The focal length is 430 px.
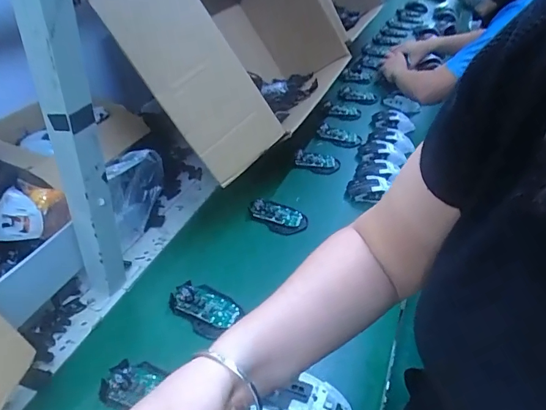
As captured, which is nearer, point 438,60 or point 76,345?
point 76,345

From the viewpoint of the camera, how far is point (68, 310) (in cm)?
61.9

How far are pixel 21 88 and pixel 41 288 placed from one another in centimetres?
30.8

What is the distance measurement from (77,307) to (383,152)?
2.301ft

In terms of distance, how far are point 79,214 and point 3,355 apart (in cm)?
19.1

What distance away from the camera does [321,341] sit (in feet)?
1.14

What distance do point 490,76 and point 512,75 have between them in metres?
0.01

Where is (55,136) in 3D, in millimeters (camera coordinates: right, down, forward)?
(-245, -78, 483)

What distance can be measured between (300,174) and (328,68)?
32.3 centimetres

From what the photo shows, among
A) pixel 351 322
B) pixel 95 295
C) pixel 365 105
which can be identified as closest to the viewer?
pixel 351 322

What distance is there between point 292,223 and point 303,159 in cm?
21.5

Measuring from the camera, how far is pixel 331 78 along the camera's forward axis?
1025mm

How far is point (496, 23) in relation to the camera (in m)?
0.98

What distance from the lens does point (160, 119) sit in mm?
1035

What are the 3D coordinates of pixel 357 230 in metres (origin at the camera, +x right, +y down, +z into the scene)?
(0.082, 0.025, 0.414)

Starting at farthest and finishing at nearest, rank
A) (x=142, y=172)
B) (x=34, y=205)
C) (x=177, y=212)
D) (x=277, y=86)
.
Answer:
(x=277, y=86) > (x=177, y=212) > (x=142, y=172) > (x=34, y=205)

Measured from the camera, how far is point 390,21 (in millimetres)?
1904

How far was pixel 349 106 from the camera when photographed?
1.21 metres

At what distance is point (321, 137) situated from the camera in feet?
3.40

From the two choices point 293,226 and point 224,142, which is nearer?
point 224,142

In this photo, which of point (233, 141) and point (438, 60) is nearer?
point (233, 141)

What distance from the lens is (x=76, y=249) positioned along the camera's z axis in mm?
614

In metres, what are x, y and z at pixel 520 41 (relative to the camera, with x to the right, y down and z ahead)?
(0.136, -0.090, 0.234)
